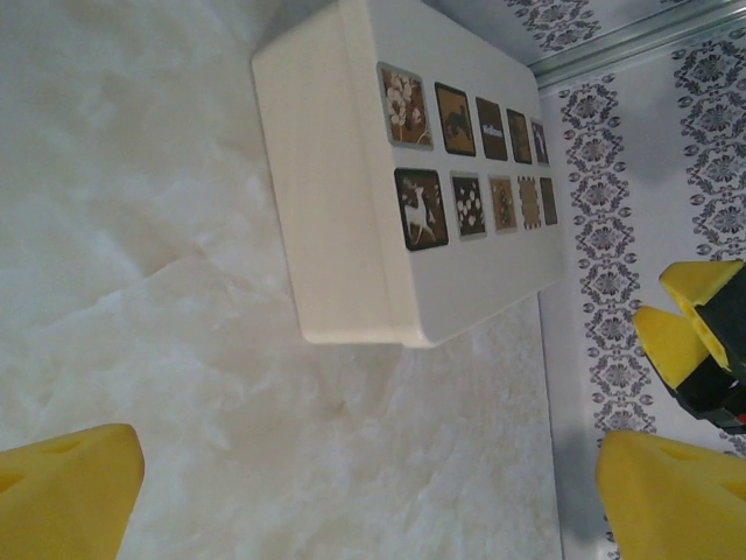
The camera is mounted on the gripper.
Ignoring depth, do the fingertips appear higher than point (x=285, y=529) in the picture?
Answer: Yes.
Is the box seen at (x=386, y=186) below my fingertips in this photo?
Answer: No.
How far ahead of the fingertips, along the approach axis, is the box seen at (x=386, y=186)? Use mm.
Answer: 140 millimetres.
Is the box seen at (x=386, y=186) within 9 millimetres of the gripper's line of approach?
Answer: No.
